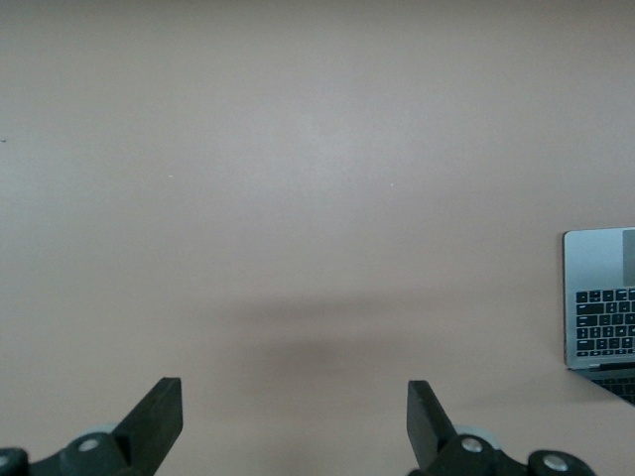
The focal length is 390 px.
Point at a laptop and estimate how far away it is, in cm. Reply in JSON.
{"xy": [598, 255], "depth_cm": 56.5}
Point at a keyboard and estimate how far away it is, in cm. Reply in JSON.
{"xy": [605, 311], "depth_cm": 57.0}
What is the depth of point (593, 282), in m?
0.567
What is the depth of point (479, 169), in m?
0.565
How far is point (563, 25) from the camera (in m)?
0.547
